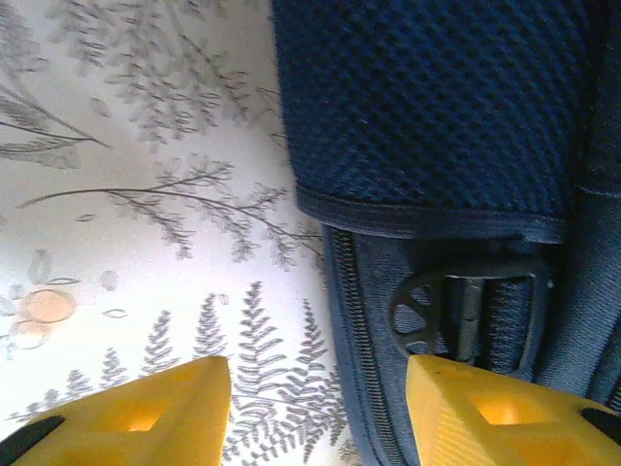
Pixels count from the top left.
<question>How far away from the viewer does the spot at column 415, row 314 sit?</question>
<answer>Approx. 10.4 cm</answer>
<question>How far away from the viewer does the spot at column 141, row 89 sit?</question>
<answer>Approx. 11.7 cm</answer>
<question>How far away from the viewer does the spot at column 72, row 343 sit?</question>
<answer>Approx. 12.2 cm</answer>
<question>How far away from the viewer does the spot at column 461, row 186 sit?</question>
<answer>Approx. 8.7 cm</answer>
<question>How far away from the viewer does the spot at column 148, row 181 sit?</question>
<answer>Approx. 12.4 cm</answer>
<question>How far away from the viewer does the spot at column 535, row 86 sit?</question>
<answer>Approx. 8.0 cm</answer>
